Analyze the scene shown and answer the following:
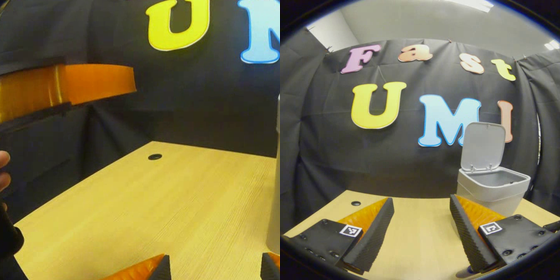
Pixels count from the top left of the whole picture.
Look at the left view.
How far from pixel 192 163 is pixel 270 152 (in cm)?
26.0

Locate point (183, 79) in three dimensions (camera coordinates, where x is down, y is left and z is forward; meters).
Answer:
(-0.243, -0.135, 0.668)

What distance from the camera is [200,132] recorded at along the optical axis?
69.9cm

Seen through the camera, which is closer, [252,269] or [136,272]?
[136,272]

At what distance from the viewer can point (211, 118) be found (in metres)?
0.646

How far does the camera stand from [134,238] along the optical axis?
1.134 ft

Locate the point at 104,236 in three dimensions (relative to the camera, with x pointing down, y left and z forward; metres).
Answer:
(0.215, 0.090, 0.369)

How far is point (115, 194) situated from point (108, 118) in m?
0.557

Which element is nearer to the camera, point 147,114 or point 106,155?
point 147,114

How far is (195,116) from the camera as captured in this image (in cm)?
68.8

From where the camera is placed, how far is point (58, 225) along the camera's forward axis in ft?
1.425

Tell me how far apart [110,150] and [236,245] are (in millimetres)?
826

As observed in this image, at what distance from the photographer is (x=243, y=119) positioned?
56.3cm

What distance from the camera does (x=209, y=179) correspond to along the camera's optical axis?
497mm

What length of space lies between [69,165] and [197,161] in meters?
0.774

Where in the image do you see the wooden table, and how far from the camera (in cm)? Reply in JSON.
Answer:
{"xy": [163, 203], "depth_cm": 43.5}

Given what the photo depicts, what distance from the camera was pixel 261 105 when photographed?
0.503 meters

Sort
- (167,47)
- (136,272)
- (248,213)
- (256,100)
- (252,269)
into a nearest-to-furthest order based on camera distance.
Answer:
(136,272), (252,269), (248,213), (256,100), (167,47)
